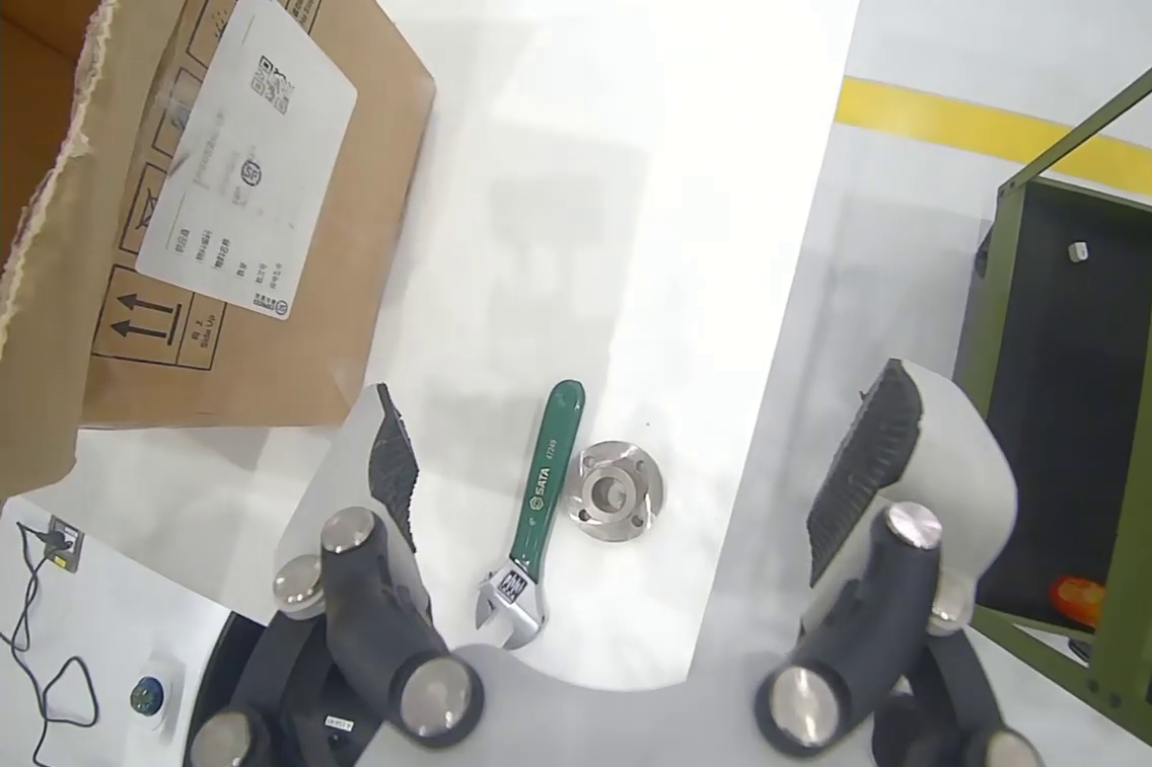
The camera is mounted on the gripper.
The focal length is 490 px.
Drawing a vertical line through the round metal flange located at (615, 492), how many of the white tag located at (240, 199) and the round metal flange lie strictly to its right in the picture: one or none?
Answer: None.
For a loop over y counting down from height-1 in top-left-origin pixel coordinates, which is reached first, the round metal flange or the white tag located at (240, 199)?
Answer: The round metal flange.
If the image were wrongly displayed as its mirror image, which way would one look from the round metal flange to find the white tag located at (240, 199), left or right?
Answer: Right.
